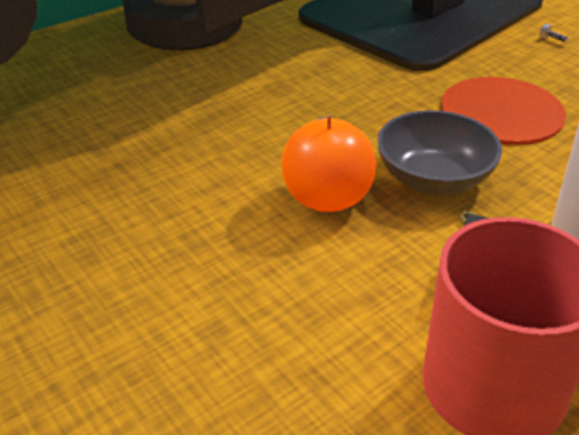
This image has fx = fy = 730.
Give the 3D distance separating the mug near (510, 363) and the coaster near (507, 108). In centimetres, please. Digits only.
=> 31.8
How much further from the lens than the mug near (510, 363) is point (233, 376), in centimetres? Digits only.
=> 7.4
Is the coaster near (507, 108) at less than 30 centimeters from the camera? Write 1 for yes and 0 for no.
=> 0
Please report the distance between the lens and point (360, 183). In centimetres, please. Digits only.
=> 46.4
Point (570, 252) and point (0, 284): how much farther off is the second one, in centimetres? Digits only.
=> 9.6
